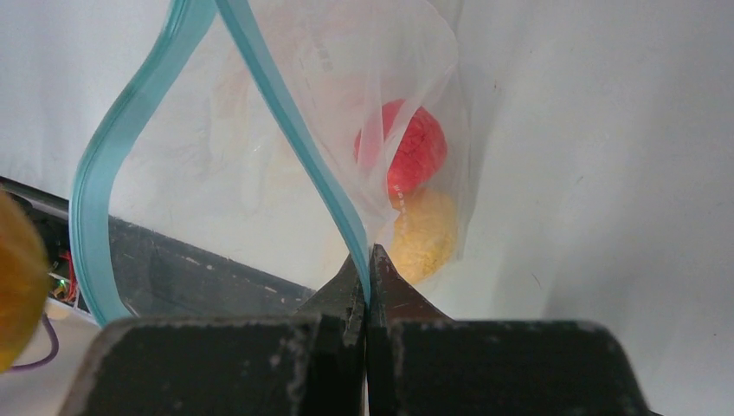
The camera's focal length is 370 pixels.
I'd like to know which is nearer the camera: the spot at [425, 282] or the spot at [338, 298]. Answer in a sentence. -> Of the spot at [338, 298] and the spot at [425, 282], the one nearer the lens is the spot at [338, 298].
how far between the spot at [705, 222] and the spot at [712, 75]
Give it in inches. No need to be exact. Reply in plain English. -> Straight-line distance, the spot at [705, 222] to the spot at [712, 75]: 4 in.
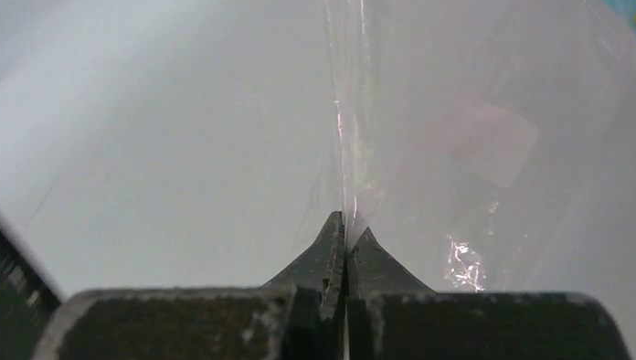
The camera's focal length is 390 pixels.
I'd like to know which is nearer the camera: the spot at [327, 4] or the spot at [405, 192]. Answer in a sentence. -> Of the spot at [405, 192] and the spot at [327, 4], the one nearer the lens is the spot at [405, 192].
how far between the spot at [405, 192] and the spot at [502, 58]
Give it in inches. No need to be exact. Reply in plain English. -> Straight-line distance, the spot at [405, 192] to the spot at [502, 58]: 7 in.
